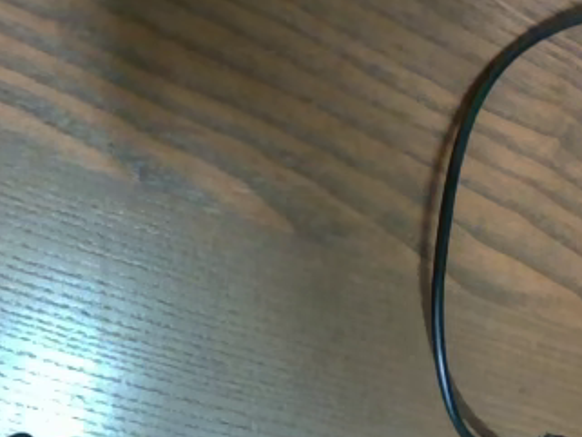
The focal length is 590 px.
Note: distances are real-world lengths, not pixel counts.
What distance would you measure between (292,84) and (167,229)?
68mm

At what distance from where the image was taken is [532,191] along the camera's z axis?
241 millimetres

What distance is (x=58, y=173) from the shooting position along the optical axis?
0.662 feet

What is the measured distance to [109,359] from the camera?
214mm

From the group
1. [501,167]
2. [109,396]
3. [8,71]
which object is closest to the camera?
[8,71]

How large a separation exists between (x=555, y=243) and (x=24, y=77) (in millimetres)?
213

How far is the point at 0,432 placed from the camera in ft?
0.687

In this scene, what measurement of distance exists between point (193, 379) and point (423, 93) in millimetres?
139

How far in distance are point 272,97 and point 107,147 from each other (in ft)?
0.197

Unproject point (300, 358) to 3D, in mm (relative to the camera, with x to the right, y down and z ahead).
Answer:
(3, 55, 230)

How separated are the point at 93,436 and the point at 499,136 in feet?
0.640

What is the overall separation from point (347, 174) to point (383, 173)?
0.014 m

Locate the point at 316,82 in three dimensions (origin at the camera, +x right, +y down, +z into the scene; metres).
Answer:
(0.009, -0.049, 0.216)

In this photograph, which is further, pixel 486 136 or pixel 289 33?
pixel 486 136

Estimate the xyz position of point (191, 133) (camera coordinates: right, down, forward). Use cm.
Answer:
(-3.5, -3.0, 20.9)

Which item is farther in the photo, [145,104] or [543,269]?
[543,269]

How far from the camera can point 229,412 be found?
22.7cm

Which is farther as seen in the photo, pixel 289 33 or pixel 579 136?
pixel 579 136

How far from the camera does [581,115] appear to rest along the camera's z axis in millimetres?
241

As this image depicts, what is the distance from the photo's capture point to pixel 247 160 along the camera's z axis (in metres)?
0.215

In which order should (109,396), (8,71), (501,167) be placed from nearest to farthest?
1. (8,71)
2. (109,396)
3. (501,167)

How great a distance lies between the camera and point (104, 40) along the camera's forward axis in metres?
0.199

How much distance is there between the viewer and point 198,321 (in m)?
0.219
